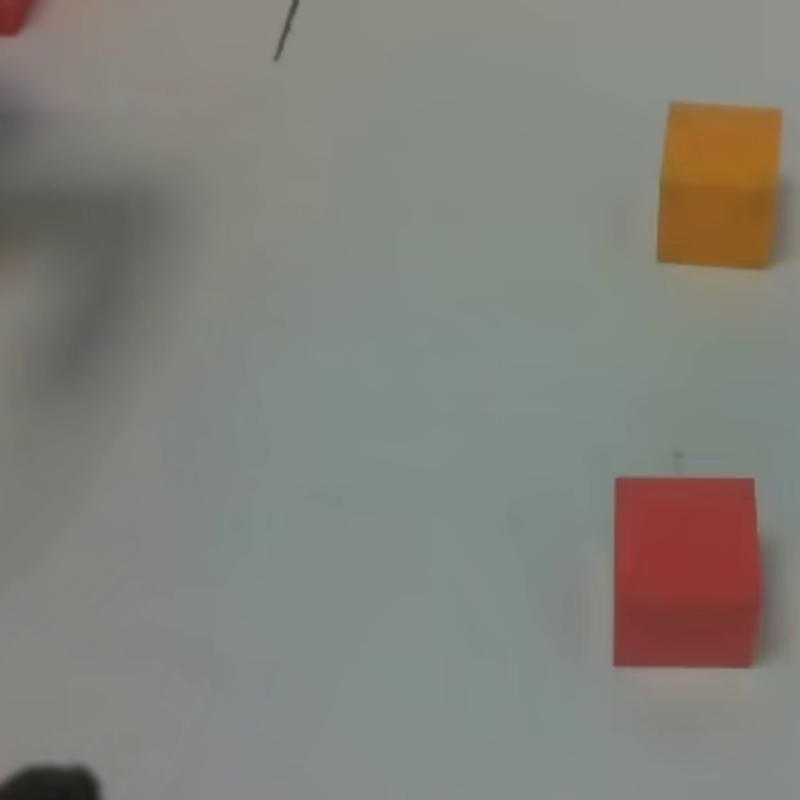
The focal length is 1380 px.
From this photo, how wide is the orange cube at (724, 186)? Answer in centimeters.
4 cm.
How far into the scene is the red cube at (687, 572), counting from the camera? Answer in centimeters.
37 cm.
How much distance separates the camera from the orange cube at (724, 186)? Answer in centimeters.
48 cm.
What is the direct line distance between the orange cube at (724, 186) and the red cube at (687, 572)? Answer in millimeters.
164 mm.
